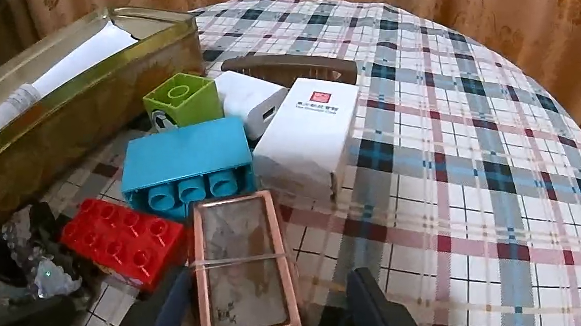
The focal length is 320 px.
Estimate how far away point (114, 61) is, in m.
0.18
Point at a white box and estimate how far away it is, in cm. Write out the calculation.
Location: (301, 149)
Edge pixels: (266, 129), (346, 144)
Apparent span = √((346 − 266)² + (144 − 129)²) = 81 px
True span ≈ 4.1 cm
Distance = focal length × true span ÷ apparent span = 320 × 4.1 ÷ 81 = 16.2 cm
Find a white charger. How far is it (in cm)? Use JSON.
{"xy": [250, 98], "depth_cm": 18.7}
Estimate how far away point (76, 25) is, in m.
0.28
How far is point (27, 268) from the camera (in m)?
0.11
